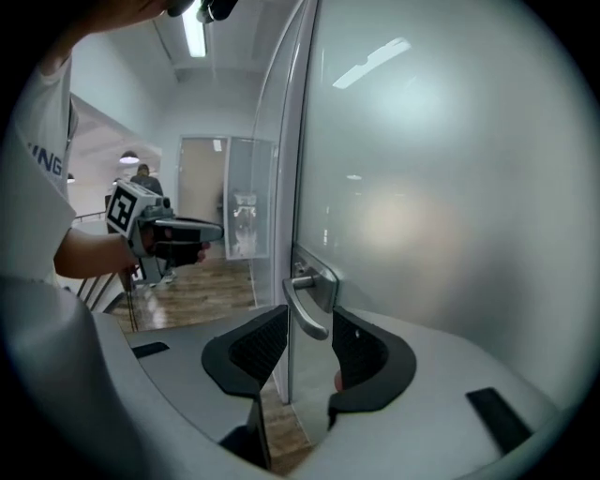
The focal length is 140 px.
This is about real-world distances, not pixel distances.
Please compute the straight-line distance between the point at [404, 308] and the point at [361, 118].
21.8 centimetres.
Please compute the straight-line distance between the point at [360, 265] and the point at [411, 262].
6.3 centimetres.
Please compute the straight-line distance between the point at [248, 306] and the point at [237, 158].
224.2 centimetres.
